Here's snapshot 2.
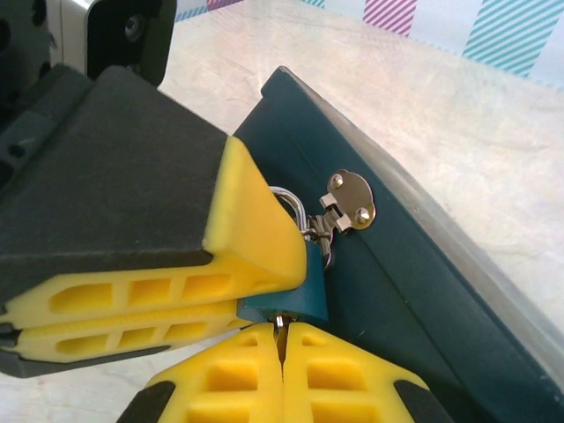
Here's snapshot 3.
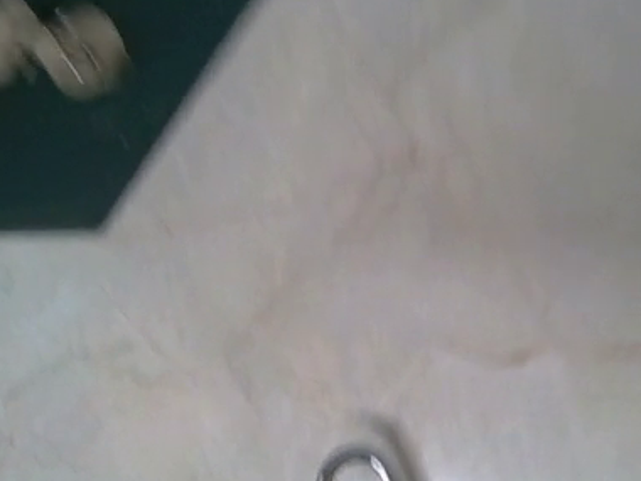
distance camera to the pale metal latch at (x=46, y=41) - 16.9 centimeters
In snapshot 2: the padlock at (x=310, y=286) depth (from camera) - 9.1 centimeters
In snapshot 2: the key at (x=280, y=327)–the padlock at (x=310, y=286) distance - 1.3 centimeters
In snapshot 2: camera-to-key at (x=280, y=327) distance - 8.6 centimeters
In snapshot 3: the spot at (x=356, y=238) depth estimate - 17.5 centimeters
